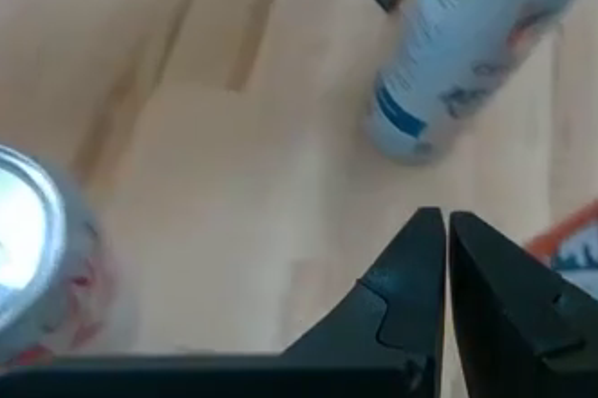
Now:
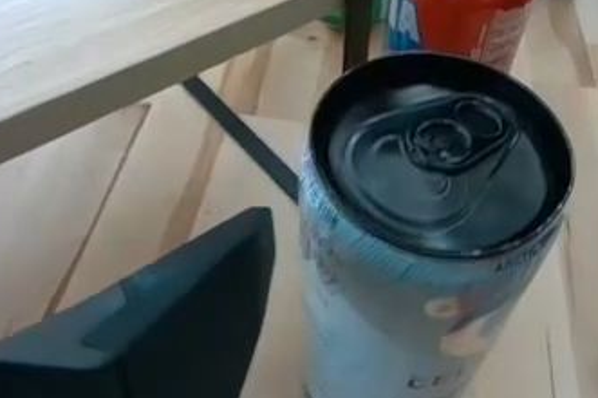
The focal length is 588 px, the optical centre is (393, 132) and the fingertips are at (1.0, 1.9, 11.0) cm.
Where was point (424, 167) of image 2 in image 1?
out of view
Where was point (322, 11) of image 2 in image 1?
out of view
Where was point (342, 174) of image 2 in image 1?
out of view
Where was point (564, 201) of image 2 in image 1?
out of view
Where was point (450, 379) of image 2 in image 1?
[498, 73]
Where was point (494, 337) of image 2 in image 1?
[532, 44]
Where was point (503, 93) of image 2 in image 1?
out of view
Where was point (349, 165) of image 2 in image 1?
out of view
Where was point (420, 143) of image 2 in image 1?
out of view
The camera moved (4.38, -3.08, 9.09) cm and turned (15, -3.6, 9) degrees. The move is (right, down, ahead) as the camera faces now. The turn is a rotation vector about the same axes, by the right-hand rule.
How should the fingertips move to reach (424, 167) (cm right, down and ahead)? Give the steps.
Match in image 1: out of view, so can't triangulate
Depth: about 11.6 cm
Right of the camera = (x - centre x) * depth / focal length = (424 - 393) * 11.6 / 588 = 0.6 cm
Down from the camera = (y - centre y) * depth / focal length = (167 - 132) * 11.6 / 588 = 0.7 cm
From the fingertips = (right, down, depth) - fingertips = (0.6, 0.7, 11.6) - (1.0, 1.9, 11.0) = (-0.4, -1.2, 0.6) cm
Between the fingers? maybe
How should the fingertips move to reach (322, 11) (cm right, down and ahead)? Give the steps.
Match in image 1: out of view, so can't triangulate
Depth: about 17.3 cm
Right of the camera = (x - centre x) * depth / focal length = (322 - 393) * 17.3 / 588 = -2.1 cm
Down from the camera = (y - centre y) * depth / focal length = (11 - 132) * 17.3 / 588 = -3.6 cm
From the fingertips = (right, down, depth) - fingertips = (-2.1, -3.6, 17.3) - (1.0, 1.9, 11.0) = (-3.1, -5.5, 6.3) cm
Between the fingers? no
